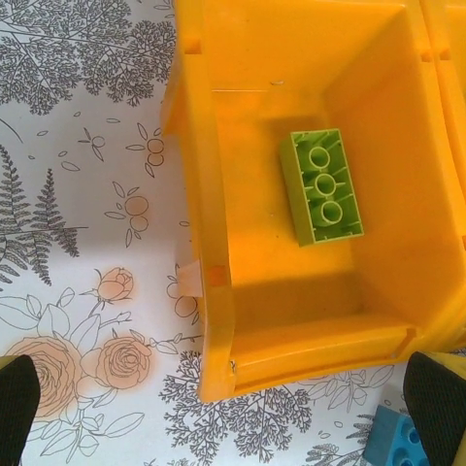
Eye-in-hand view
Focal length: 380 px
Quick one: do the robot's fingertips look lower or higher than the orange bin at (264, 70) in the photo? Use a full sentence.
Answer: The robot's fingertips are lower in the photo.
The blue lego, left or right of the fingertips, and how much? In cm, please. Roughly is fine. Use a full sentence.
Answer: Measured sideways from the fingers, the position of the blue lego is 10 centimeters to the right.
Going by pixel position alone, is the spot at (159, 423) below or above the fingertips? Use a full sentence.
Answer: The spot at (159, 423) appears below the fingertips in the picture.
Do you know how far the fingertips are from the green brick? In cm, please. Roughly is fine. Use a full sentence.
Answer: Right now, the green brick is 15 centimeters from the gripper tips.
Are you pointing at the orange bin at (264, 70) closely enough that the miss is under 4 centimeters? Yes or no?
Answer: No
